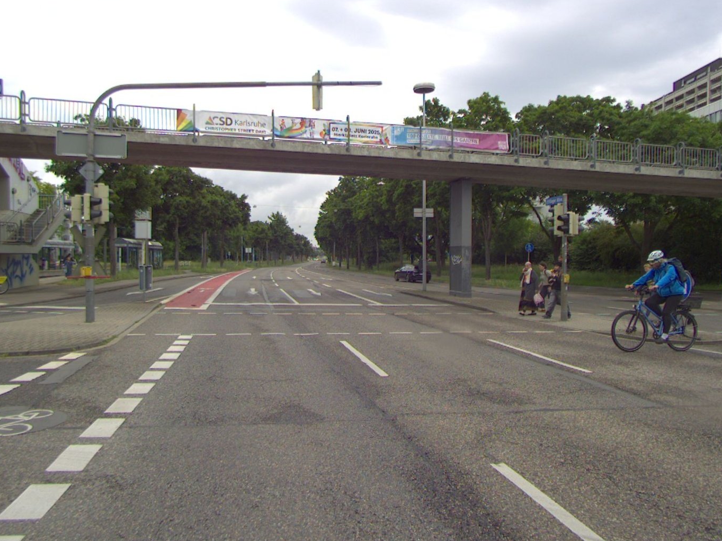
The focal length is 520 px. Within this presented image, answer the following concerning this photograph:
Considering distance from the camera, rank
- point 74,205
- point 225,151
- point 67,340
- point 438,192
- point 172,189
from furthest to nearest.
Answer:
point 172,189
point 438,192
point 225,151
point 74,205
point 67,340

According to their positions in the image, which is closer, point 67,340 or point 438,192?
point 67,340

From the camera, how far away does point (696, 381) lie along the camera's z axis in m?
7.07

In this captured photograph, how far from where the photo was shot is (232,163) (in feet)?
67.9

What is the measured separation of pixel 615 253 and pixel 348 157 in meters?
38.7

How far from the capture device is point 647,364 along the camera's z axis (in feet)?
26.5

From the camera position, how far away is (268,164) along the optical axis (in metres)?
20.6

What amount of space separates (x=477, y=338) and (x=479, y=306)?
7.16 metres

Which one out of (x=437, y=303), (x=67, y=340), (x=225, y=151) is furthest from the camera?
(x=225, y=151)

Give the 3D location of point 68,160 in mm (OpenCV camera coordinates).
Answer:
(-17997, -6471, 30495)

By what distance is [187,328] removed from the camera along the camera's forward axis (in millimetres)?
10248

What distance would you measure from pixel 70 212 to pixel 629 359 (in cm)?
1137

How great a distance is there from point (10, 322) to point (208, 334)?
4672mm

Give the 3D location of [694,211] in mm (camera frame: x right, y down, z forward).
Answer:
(22682, -3887, 37863)

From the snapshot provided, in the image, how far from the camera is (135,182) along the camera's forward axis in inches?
1251

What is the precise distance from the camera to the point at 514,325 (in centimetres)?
1250

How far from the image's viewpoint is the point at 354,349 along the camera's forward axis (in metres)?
8.47

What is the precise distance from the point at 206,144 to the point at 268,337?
11603mm

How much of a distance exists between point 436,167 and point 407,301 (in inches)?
251

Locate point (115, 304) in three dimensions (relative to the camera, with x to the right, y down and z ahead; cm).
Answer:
(-681, 91, 1396)

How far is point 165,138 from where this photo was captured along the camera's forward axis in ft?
58.6

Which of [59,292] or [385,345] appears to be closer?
[385,345]

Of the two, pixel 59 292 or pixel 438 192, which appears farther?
pixel 438 192
